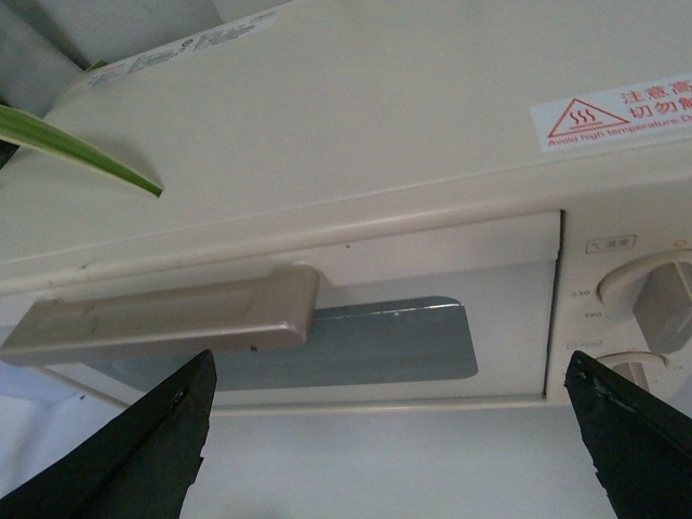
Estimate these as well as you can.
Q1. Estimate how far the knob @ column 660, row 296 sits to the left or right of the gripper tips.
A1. right by 9.0 centimeters

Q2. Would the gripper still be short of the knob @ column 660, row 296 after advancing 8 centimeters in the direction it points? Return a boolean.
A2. false

